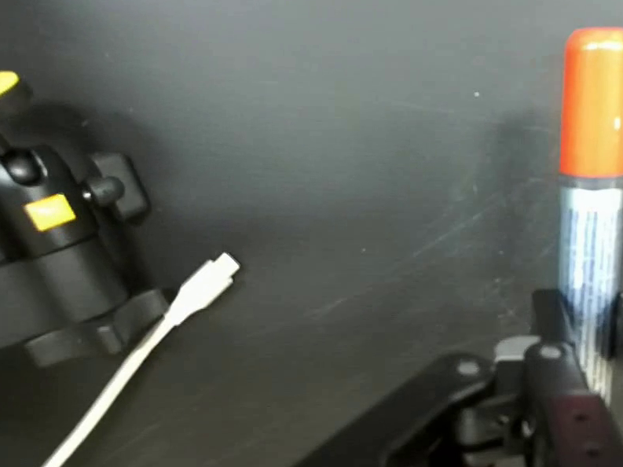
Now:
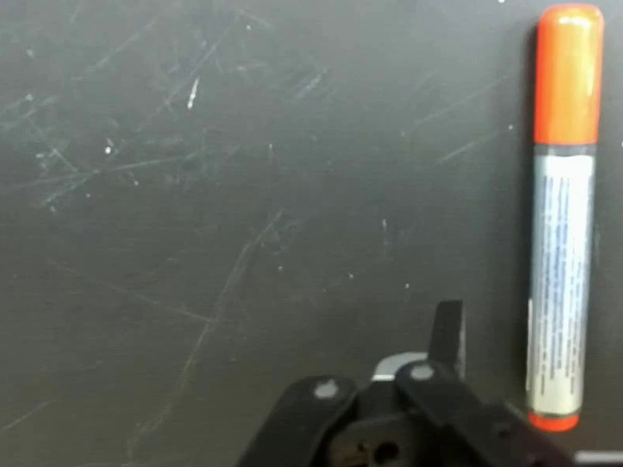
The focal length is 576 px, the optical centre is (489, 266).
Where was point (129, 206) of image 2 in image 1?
hidden
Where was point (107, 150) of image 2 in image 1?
hidden
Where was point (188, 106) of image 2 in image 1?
hidden
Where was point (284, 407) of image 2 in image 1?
on the gripper
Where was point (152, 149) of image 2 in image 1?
hidden
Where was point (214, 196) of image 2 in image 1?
hidden
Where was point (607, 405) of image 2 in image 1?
out of view
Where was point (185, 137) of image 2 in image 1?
hidden
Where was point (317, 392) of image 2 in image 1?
on the gripper
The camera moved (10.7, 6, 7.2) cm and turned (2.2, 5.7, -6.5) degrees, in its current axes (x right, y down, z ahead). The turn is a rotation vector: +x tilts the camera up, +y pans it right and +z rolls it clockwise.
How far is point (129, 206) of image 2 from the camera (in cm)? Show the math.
In image 1: hidden, so can't triangulate
Depth by eye ≈ 17.1 cm
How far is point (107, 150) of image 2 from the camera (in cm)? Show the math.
In image 1: hidden, so can't triangulate
Depth by eye ≈ 16.6 cm
